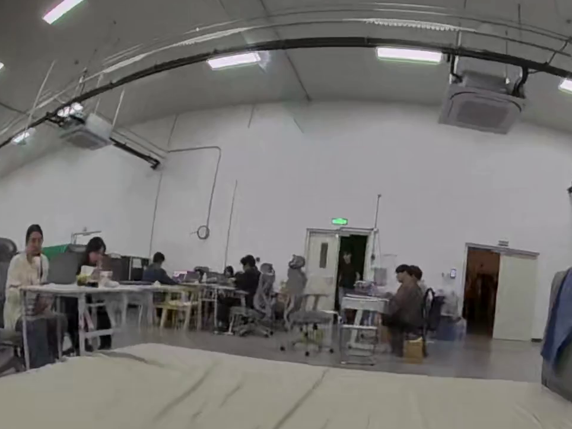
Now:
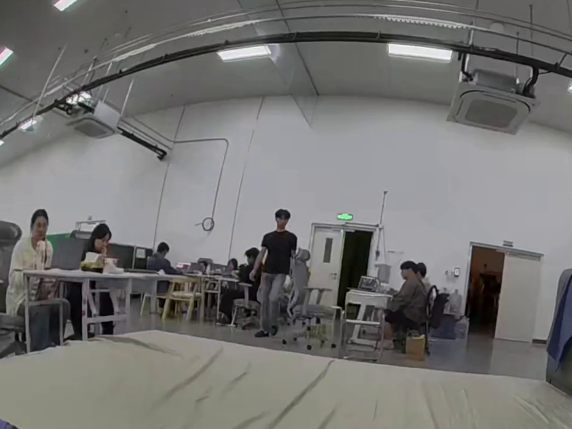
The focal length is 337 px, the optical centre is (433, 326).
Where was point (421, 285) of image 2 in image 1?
[417, 288]
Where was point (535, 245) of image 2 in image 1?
[530, 244]
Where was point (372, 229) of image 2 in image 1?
[367, 233]
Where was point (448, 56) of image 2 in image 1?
[438, 58]
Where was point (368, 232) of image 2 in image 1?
[363, 236]
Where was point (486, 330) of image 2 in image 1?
[484, 330]
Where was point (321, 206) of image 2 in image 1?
[315, 212]
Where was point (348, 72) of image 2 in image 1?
[339, 77]
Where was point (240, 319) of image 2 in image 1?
[237, 327]
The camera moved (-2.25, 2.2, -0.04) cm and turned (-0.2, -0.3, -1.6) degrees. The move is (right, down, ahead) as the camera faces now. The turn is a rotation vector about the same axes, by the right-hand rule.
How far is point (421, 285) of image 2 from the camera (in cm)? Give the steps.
Same point in image 1: (417, 288)
Lens distortion: small
Without the rotation = (417, 288) rotated by (0.2, 0.3, 1.6) degrees = (420, 286)
Disparity in x = 420 − 421 = -1 px, too small to triangulate
Estimated depth ≈ 454.5 cm
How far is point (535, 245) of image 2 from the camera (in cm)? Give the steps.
Same point in image 1: (530, 244)
Lens distortion: small
Without the rotation = (530, 244) rotated by (0.2, 0.3, 1.6) degrees = (534, 245)
Disparity in x = 534 − 535 = -1 px, too small to triangulate
Estimated depth ≈ 730.7 cm
